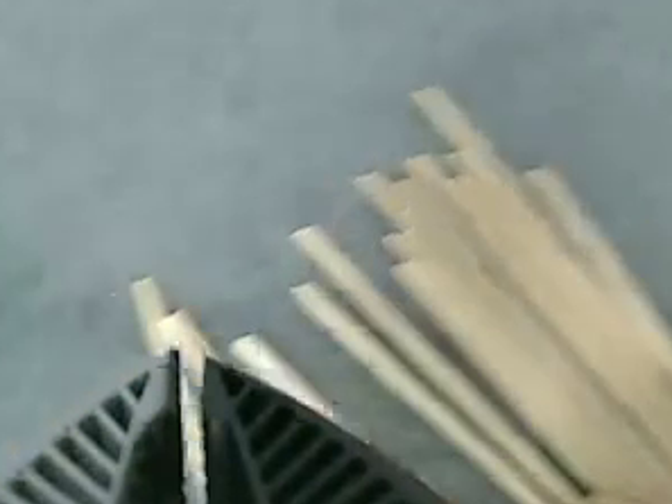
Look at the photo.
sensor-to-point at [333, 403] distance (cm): 32.4
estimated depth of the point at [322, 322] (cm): 32.7
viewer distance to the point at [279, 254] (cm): 33.1
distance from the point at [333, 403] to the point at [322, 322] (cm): 2.6
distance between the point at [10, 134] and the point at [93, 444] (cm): 23.2
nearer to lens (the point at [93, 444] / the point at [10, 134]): point at [93, 444]
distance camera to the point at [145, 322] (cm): 31.7
